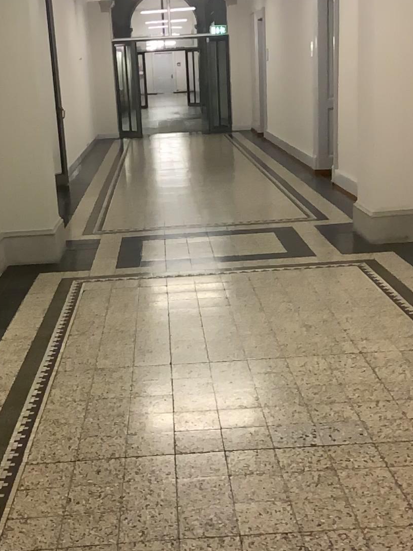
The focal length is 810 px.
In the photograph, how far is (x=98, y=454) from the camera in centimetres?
326

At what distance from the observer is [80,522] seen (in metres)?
2.79

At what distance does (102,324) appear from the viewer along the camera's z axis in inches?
187

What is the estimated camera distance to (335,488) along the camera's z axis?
2931mm

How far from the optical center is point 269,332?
15.0 ft

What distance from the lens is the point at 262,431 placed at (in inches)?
134

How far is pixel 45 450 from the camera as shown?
331 cm

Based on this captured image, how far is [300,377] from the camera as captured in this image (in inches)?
155

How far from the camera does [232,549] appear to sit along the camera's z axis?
2597 millimetres
